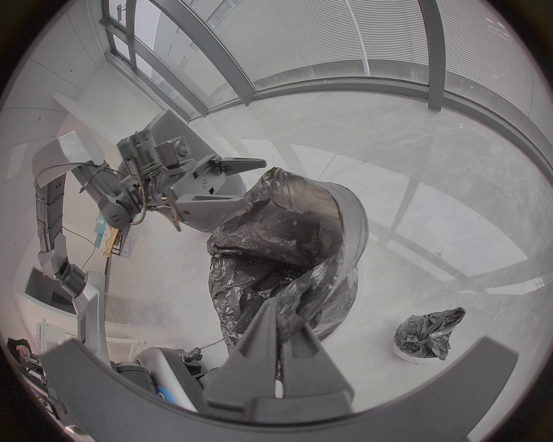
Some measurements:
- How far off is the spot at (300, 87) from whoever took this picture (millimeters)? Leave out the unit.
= 819
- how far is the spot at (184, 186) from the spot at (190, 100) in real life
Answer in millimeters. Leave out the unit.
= 2791
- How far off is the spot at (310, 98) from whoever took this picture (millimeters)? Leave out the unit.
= 767
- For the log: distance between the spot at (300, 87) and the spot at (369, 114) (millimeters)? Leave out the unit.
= 615
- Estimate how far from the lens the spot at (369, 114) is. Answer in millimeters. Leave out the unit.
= 504
